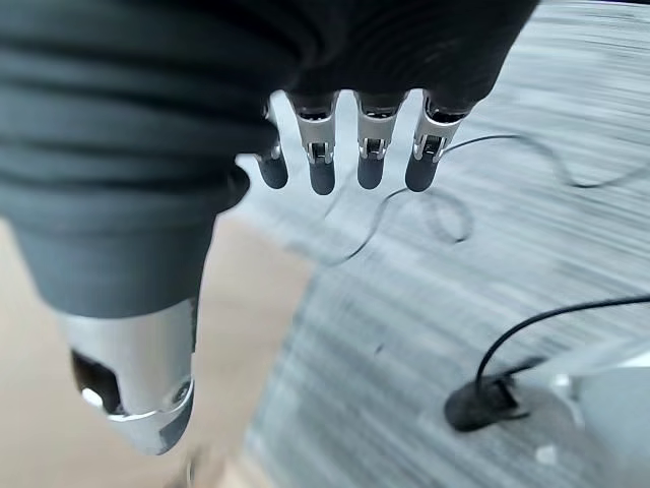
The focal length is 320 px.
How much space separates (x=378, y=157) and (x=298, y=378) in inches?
24.89

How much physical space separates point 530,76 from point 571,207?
29.8cm

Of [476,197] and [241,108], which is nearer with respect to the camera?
[241,108]

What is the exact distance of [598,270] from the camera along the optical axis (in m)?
0.50

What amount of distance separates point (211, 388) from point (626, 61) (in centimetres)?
96.9

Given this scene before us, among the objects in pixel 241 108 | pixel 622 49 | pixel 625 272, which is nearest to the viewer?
pixel 241 108

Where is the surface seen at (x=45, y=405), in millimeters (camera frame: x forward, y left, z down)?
(366, 308, 171)

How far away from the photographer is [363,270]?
0.71 metres

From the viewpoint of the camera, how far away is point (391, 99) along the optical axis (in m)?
0.13

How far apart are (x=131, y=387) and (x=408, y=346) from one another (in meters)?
0.62

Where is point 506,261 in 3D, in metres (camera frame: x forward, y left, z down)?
(0.572, -0.355, 0.006)

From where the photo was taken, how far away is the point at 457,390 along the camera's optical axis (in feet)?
1.81

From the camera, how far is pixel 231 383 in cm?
62.1

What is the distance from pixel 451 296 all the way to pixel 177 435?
1.978 feet

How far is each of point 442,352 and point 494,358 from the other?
82 millimetres

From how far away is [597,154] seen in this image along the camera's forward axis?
21.52 inches

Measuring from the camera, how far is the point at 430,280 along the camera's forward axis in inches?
24.76

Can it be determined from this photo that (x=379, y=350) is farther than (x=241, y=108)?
Yes

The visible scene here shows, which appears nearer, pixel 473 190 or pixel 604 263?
pixel 604 263

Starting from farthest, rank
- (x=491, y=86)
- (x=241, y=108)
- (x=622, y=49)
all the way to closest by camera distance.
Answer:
(x=622, y=49) → (x=491, y=86) → (x=241, y=108)

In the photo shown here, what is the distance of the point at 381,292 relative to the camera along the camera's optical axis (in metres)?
0.67

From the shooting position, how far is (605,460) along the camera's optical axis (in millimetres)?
437

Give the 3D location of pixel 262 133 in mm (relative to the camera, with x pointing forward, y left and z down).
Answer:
(63, 9, -25)
